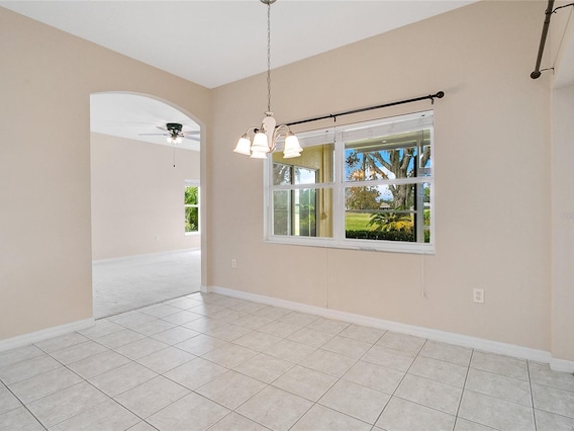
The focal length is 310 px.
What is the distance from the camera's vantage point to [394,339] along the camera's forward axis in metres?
2.96

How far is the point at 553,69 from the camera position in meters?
2.38

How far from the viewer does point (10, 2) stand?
2.57 m

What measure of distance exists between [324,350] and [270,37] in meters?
3.07

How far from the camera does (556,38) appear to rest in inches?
87.3

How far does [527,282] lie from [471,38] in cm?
210

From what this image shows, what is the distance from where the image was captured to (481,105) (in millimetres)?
2745

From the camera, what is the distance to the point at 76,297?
124 inches

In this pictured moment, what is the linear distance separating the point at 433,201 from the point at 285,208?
1757mm

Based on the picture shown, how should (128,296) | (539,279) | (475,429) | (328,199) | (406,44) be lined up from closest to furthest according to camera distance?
1. (475,429)
2. (539,279)
3. (406,44)
4. (328,199)
5. (128,296)

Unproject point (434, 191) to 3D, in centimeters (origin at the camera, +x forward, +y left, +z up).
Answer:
(297, -137, 22)

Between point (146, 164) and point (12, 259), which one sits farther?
point (146, 164)

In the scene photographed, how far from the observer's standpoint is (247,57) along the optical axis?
3.62 meters

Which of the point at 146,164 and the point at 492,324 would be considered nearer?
the point at 492,324

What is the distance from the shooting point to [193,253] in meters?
8.57

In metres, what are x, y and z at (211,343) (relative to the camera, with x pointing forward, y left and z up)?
(2.82, 0.69, -1.17)

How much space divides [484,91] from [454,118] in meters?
0.29

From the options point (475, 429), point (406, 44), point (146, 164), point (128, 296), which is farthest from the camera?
point (146, 164)

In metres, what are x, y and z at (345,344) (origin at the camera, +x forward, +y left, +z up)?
(2.84, -0.52, -1.16)

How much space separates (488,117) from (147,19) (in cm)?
318

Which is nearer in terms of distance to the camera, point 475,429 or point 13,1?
point 475,429

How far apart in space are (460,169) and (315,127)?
1.58 meters

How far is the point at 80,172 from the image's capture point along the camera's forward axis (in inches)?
125
